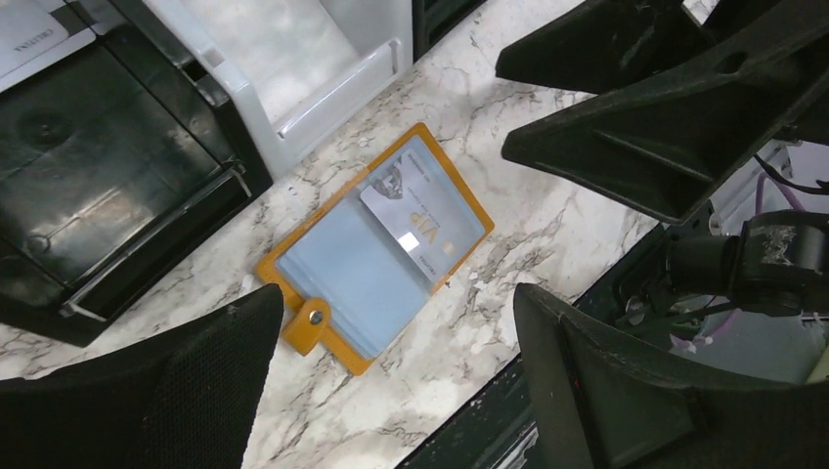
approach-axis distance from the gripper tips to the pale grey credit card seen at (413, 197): 5.5 inches
